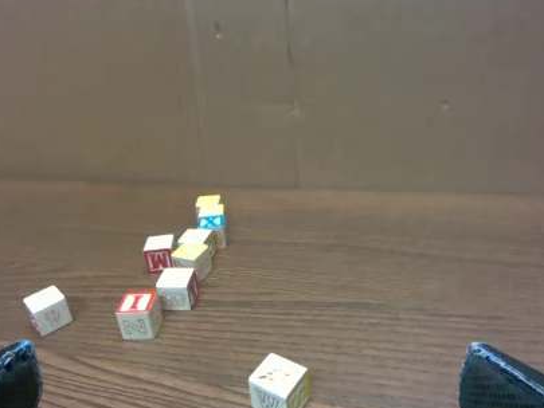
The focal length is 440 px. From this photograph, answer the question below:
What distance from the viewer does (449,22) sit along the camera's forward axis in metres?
0.52

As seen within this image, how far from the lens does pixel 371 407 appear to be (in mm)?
300

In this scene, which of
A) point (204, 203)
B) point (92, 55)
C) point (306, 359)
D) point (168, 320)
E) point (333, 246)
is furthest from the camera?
point (92, 55)

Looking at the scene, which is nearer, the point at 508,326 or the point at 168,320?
the point at 508,326

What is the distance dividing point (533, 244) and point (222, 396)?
0.36 meters

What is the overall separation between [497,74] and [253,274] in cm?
37.0

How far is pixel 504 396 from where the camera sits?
81mm

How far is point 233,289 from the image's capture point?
0.44m

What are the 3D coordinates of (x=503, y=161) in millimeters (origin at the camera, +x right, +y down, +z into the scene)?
(291, -53, 565)

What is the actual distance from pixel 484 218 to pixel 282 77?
0.31 meters

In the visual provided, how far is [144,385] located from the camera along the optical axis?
33.0cm

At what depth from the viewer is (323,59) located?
57.3cm

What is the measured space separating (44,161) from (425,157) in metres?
0.66

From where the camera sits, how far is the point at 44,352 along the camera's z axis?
370 mm

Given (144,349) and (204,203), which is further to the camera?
(204,203)

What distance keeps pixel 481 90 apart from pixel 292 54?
9.37 inches

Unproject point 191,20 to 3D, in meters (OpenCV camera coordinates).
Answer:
(-0.113, -0.255, 0.599)

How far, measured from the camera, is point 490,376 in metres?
0.09

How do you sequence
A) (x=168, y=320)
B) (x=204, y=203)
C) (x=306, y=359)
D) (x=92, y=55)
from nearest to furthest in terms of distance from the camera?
(x=306, y=359) < (x=168, y=320) < (x=204, y=203) < (x=92, y=55)

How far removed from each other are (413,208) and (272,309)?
10.24 inches

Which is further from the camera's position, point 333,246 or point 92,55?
point 92,55

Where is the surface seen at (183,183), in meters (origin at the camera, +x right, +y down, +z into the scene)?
(-0.148, -0.035, 0.717)

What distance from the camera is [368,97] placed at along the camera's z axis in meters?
0.58
